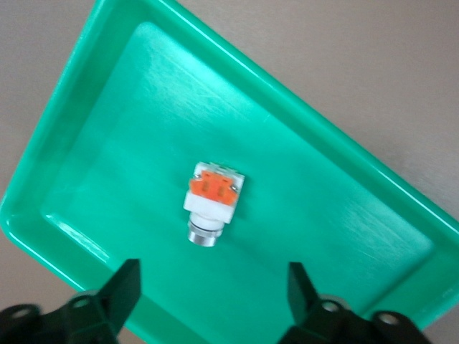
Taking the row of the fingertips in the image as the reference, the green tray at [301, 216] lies above it.
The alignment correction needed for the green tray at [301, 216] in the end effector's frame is 6.8 cm right and 2.2 cm up.
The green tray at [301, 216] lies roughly 9.9 cm from the fingertips.
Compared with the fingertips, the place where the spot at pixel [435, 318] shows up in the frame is lower.
